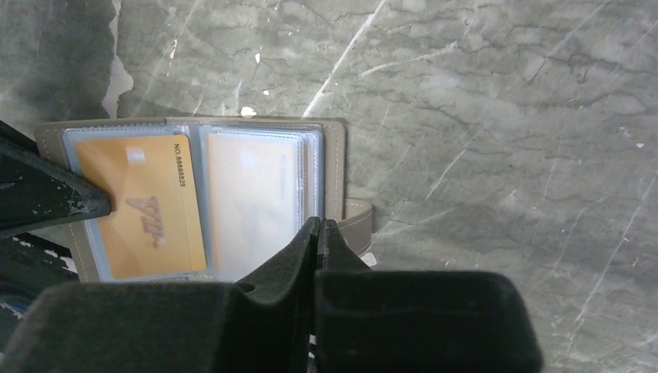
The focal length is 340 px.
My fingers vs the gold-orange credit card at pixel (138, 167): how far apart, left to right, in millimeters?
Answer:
Left: 98 millimeters
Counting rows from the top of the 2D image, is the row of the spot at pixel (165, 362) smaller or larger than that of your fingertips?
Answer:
Larger
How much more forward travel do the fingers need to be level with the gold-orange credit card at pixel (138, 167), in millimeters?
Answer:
39 millimeters
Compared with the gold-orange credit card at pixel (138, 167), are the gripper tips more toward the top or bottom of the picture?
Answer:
Bottom
